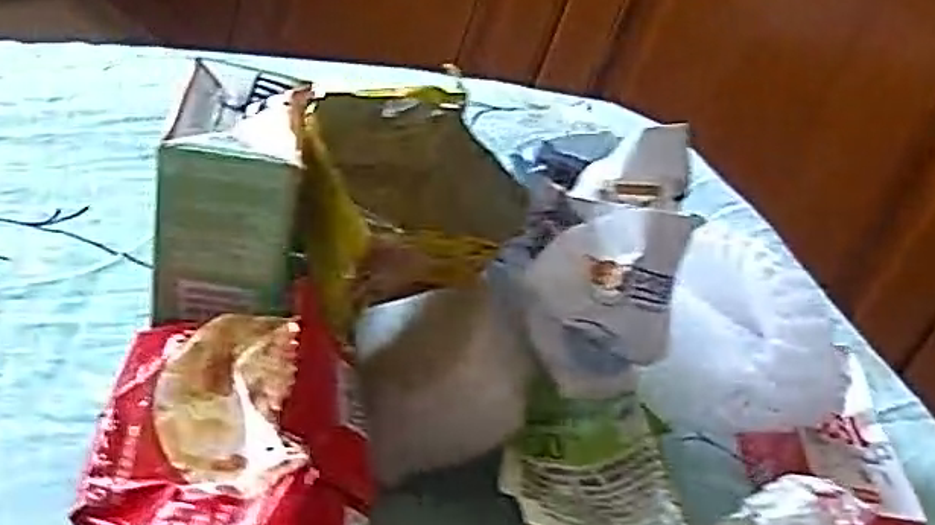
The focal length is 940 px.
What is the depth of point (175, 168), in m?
0.195
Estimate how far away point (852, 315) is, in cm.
73.2
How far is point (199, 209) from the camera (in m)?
0.201
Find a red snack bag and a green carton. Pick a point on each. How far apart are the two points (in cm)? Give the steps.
Red snack bag: at (227, 487), depth: about 19.1 cm
Green carton: at (227, 157), depth: about 19.4 cm
Offset across the image: about 6.9 cm
Depth offset = 19.4 - 19.1 = 0.3 cm
Distance = sqrt(offset across the image^2 + depth offset^2) = sqrt(6.9^2 + 0.3^2) = 6.9 cm
